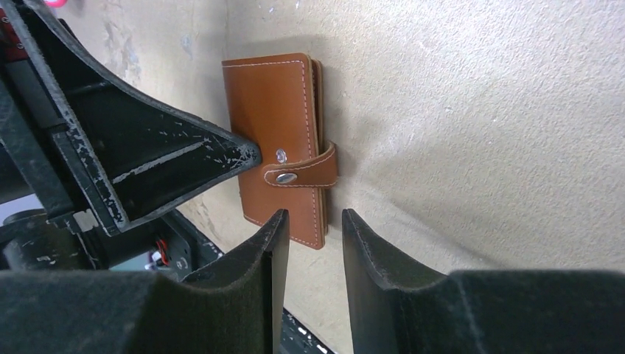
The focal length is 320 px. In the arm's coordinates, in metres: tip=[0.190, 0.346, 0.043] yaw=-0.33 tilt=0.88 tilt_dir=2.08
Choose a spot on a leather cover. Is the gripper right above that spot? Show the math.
Leather cover: pixel (272, 82)
Spot straight below the gripper: (356, 195)
Error right in the image ≈ -0.040 m
Error up in the image ≈ 0.057 m
Image right, in the arm's axes = (cos(yaw), sin(yaw)) = (cos(-0.33), sin(-0.33)) = (0.946, -0.324)
Image up, in the arm's axes = (-sin(yaw), cos(yaw)) = (0.324, 0.946)
Move = error right × image right + error up × image up = -0.040 × (0.946, -0.324) + 0.057 × (0.324, 0.946) = (-0.019, 0.067) m
Target = tip + move = (0.190, 0.346) + (-0.019, 0.067) = (0.171, 0.413) m
Distance to move = √((-0.019)² + 0.067²) = 0.070 m
Lined up (within 0.02 m)? 0.070 ≥ 0.02, so no
